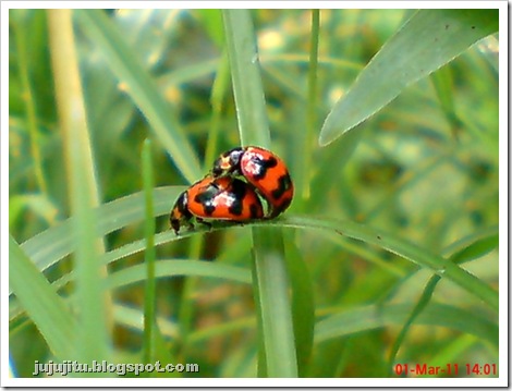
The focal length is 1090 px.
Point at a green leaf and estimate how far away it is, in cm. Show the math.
Position in the image: (400, 317)
Opposite edges: (317, 324), (494, 324)
Span in pixels = 494 - 317 = 177 px
Actual span ~ 1.2 cm
Depth = focal length * actual span / span in pixels = 1090 * 1.2 / 177 = 7.4 cm
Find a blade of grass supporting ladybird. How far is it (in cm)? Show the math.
Position in the image: (261, 235)
Opposite edges: (239, 10), (281, 376)
Span in pixels = sqrt((281 - 239)**2 + (376 - 10)**2) = 368 px
Actual span ~ 2.3 cm
Depth = focal length * actual span / span in pixels = 1090 * 2.3 / 368 = 6.8 cm
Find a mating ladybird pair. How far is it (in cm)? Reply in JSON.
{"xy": [236, 190], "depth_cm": 7.8}
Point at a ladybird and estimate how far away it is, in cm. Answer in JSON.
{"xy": [216, 203], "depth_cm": 7.6}
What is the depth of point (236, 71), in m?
0.071
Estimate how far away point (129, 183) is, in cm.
10.1
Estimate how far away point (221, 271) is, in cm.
7.4
